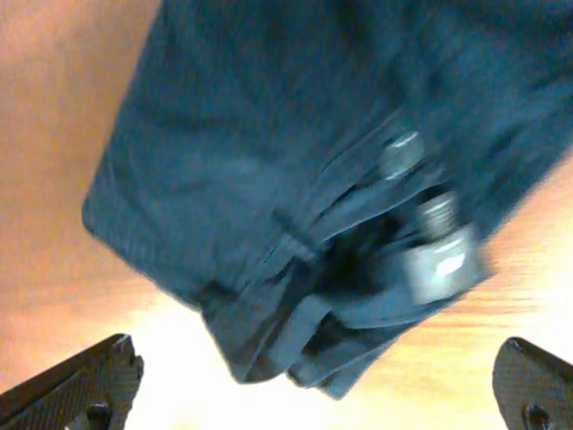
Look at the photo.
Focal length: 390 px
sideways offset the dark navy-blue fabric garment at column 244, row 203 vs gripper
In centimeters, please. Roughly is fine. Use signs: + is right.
-5
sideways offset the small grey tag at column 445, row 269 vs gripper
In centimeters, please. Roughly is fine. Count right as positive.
+8
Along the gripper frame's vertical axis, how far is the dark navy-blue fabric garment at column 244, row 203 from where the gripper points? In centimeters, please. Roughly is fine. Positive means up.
-4
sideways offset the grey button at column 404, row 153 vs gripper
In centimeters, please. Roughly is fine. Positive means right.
+5
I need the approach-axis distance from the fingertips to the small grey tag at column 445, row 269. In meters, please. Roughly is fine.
0.13
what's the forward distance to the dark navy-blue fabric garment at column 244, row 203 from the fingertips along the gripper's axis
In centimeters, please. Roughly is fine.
19
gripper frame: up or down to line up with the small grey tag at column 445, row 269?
down
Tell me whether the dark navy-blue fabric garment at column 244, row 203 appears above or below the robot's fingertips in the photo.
Above.
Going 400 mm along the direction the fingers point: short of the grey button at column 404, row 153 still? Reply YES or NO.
NO.
